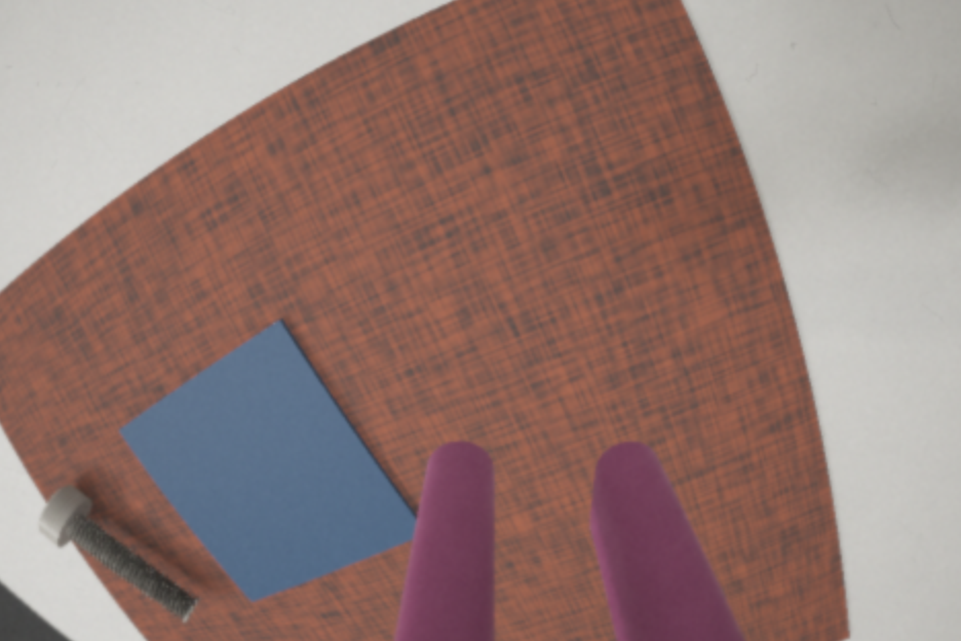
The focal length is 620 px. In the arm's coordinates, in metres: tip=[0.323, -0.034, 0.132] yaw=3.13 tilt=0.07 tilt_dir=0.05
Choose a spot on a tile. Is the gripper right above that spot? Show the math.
Tile: pixel (270, 469)
Going straight down, the gripper lands at: (540, 323)
Gap right in the picture ≈ -0.107 m
Gap up in the picture ≈ -0.064 m
Picture right, in the arm's axes = (cos(yaw), sin(yaw)) = (cos(3.13), sin(3.13)) = (-1.000, 0.012)
Picture up, in the arm's axes = (-sin(yaw), cos(yaw)) = (-0.012, -1.000)
Move = gap right × picture right + gap up × picture up = -0.107 × (-1.000, 0.012) + (-0.064) × (-0.012, -1.000) = (0.108, 0.063) m
Goal = tip + move = (0.323, -0.034) + (0.108, 0.063) = (0.431, 0.029) m
Length of the move = √(0.108² + 0.063²) = 0.125 m
Lined up (within 0.02 m)? 0.125 ≥ 0.02, so no
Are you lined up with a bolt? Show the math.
Bolt: pixel (74, 522)
Going straight down, the gripper lands at: (540, 323)
Gap right in the picture ≈ -0.217 m
Gap up in the picture ≈ -0.100 m
Picture right, in the arm's axes = (cos(yaw), sin(yaw)) = (cos(3.13), sin(3.13)) = (-1.000, 0.012)
Picture up, in the arm's axes = (-sin(yaw), cos(yaw)) = (-0.012, -1.000)
Move = gap right × picture right + gap up × picture up = -0.217 × (-1.000, 0.012) + (-0.100) × (-0.012, -1.000) = (0.218, 0.097) m
Goal = tip + move = (0.323, -0.034) + (0.218, 0.097) = (0.541, 0.063) m
Length of the move = √(0.218² + 0.097²) = 0.239 m
Lined up (within 0.02 m)? 0.239 ≥ 0.02, so no
